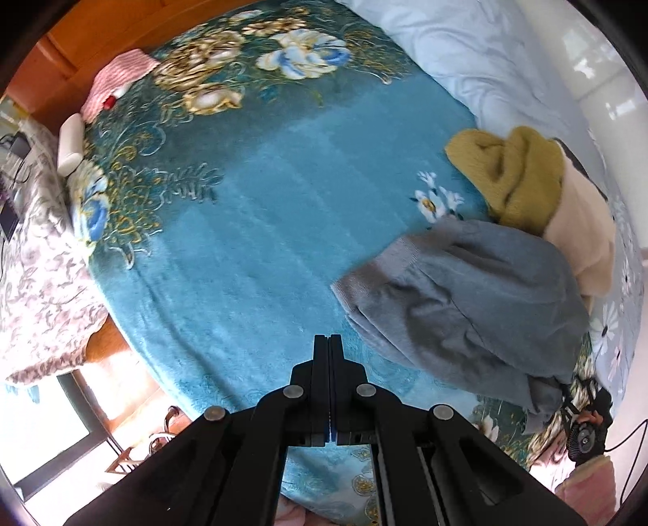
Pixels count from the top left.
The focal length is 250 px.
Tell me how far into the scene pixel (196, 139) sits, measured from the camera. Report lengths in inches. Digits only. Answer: 12.2
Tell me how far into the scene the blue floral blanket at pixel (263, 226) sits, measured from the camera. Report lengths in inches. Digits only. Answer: 12.2
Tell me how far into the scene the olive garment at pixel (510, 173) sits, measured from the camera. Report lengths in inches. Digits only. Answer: 10.8
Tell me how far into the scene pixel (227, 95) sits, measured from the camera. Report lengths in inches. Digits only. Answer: 12.5
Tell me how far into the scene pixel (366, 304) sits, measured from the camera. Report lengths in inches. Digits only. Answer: 11.9
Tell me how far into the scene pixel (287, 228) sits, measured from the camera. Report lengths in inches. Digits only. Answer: 12.3
